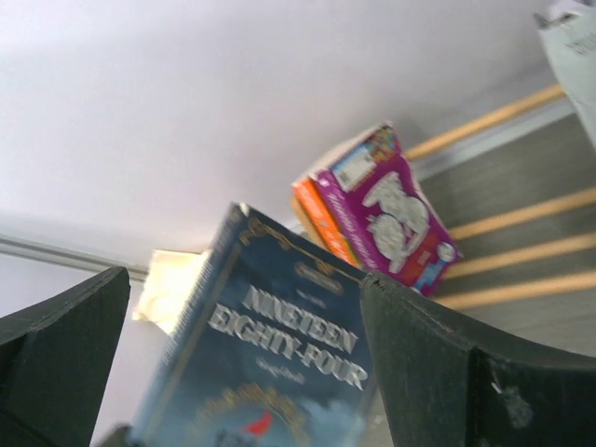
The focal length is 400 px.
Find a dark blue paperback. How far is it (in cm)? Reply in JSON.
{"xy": [264, 382], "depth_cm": 25.3}
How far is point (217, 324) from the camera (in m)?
0.247
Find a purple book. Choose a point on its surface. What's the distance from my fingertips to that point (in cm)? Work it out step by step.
Where the fingertips would meet: pixel (242, 277), depth ≈ 14.9 cm
Purple book: pixel (393, 228), depth ≈ 45.4 cm
Forward = object depth − fingertip depth = 45.4 − 14.9 = 30.5 cm
Right of the fingertips ≈ 16.5 cm
Down from the fingertips ≈ -1.8 cm
Straight-line distance = √(forward² + right² + down²) = √(30.5² + 16.5² + (-1.8)²) = 34.7 cm
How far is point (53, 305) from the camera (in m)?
0.103
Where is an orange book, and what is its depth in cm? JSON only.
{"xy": [305, 191], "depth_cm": 43.8}
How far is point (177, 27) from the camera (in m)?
0.394
